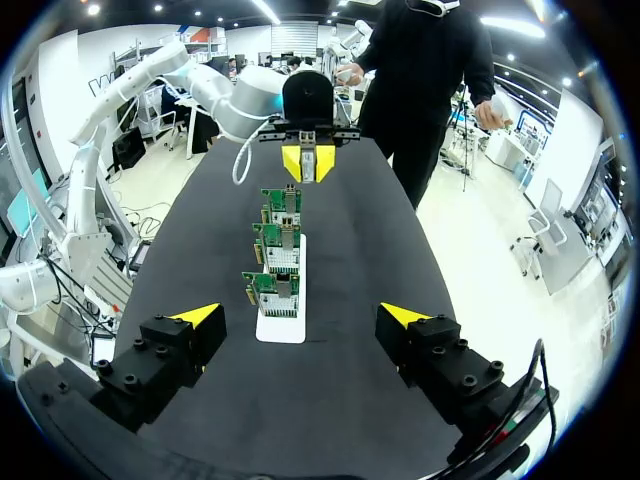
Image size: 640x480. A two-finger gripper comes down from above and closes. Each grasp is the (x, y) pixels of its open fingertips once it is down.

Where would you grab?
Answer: [[238, 283], [308, 291]]

